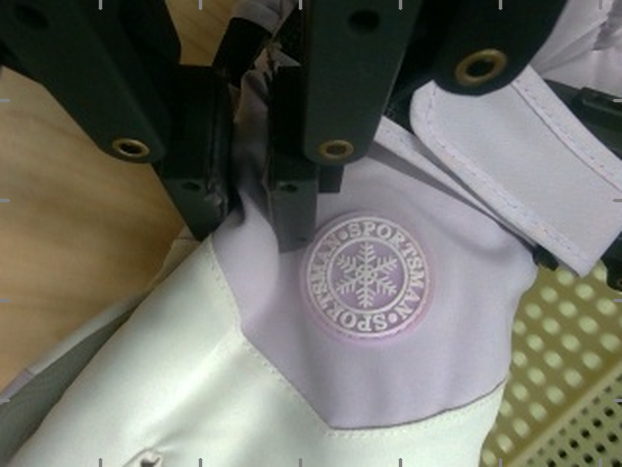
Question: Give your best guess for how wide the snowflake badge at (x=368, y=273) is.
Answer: 26 millimetres, roughly.

